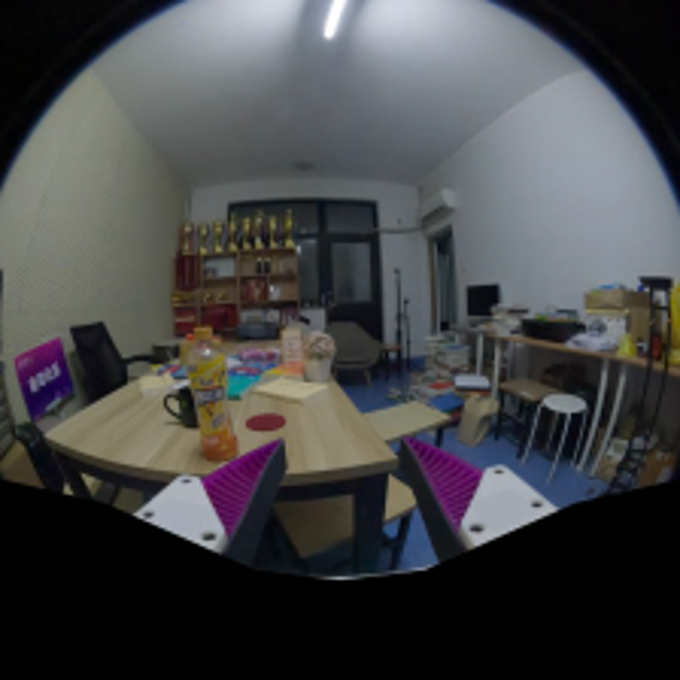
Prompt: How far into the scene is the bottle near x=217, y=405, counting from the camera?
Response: It's 0.37 m away.

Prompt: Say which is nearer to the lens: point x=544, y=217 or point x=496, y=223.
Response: Point x=544, y=217, by the look of it.

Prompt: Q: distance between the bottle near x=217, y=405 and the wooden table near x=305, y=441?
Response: Close to 0.19 m.

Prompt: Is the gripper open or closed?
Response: It's open.

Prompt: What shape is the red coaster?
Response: The red coaster is round and flat.

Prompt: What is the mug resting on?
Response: A light wooden table.

